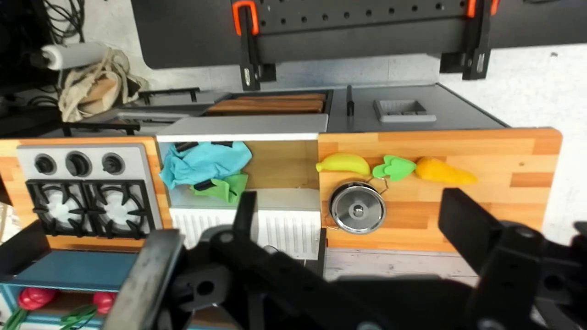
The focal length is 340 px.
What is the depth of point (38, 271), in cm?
81.0
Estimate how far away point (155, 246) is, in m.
0.106
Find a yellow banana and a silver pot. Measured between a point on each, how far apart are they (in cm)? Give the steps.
Yellow banana: pixel (345, 162), depth ~ 60.2 cm
Silver pot: pixel (357, 209), depth ~ 62.0 cm
Gap in the image plane ~ 9.1 cm
Depth gap = 62.0 - 60.2 = 1.8 cm
Straight-line distance = sqrt(gap in the image plane**2 + depth gap**2) = sqrt(9.1**2 + 1.8**2) = 9.3 cm
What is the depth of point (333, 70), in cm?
112.2
